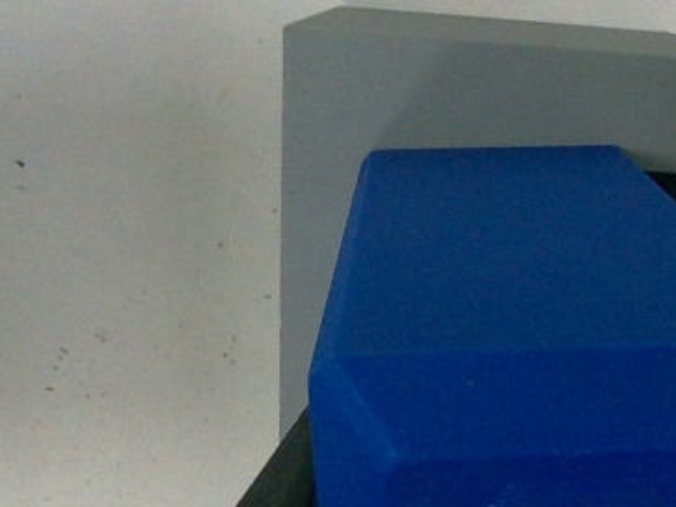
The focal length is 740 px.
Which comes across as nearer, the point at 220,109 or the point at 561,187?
the point at 561,187

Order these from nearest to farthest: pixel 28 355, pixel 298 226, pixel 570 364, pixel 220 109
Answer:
pixel 570 364 < pixel 298 226 < pixel 220 109 < pixel 28 355

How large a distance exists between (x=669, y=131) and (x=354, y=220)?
6.1cm

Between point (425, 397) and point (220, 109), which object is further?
point (220, 109)

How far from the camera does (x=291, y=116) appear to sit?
0.427 ft

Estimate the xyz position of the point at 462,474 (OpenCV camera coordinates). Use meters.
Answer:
(0.011, 0.019, 0.062)

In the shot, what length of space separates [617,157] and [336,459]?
0.074 meters

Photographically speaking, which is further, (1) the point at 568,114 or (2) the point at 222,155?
(2) the point at 222,155

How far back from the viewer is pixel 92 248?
0.221 metres

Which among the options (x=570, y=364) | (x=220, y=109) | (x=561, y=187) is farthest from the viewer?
(x=220, y=109)

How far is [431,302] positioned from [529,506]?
2.1cm

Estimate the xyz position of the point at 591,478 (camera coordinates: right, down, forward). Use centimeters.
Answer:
(2.2, 1.9, 6.2)

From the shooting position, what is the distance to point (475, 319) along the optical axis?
0.068 m

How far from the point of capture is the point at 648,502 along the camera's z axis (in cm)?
6.3

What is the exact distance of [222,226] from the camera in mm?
215

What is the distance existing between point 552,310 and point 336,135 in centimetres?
7.0

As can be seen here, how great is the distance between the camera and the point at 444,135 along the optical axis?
126 millimetres

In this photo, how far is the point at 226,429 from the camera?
241mm

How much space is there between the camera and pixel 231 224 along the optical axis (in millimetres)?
215

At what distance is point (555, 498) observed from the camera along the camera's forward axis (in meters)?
0.063

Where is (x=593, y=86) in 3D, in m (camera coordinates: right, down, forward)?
(0.043, -0.028, 0.119)

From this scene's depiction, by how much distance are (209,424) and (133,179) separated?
80mm

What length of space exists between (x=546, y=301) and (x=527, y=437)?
1.5cm
